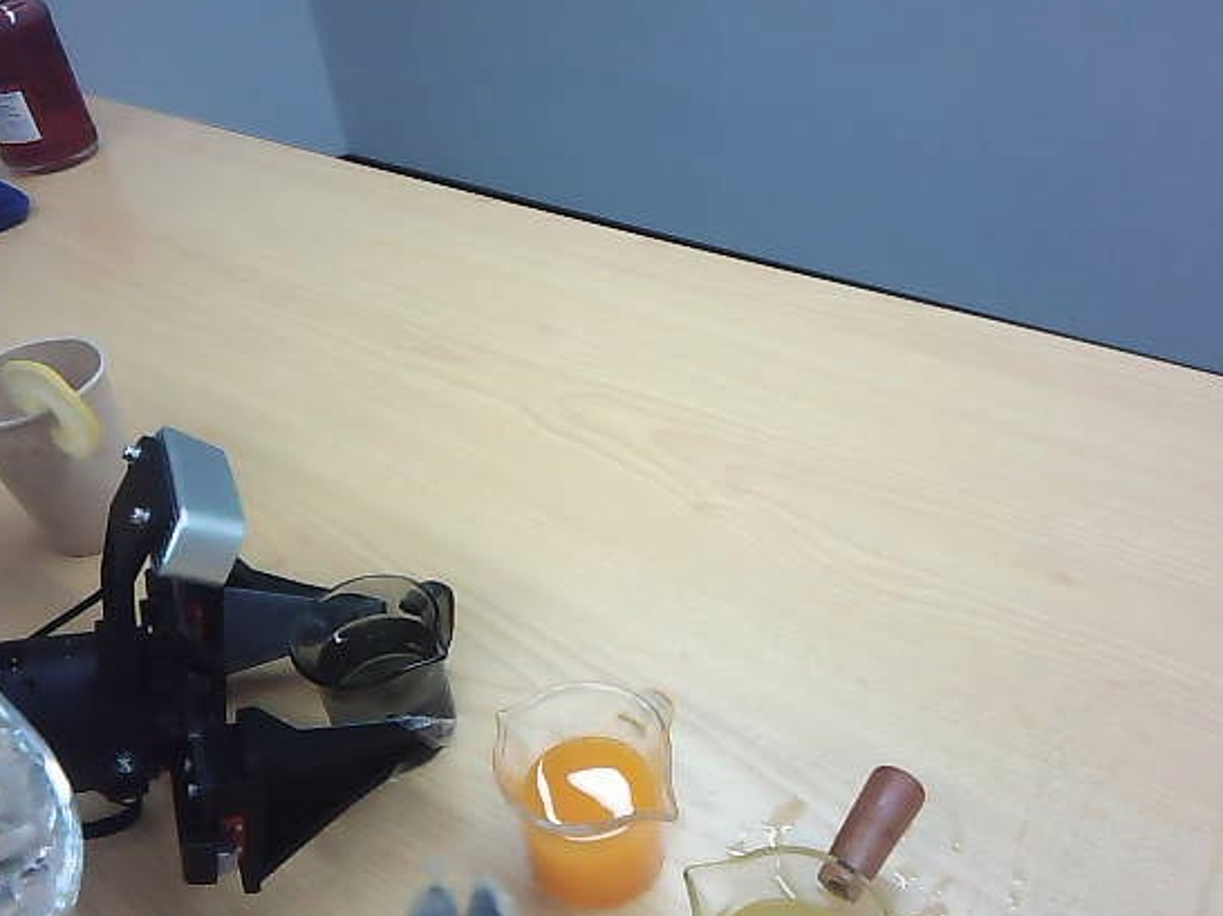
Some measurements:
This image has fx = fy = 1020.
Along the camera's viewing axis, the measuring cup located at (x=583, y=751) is 36.2 centimetres out.
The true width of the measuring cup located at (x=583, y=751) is 6.0 centimetres.
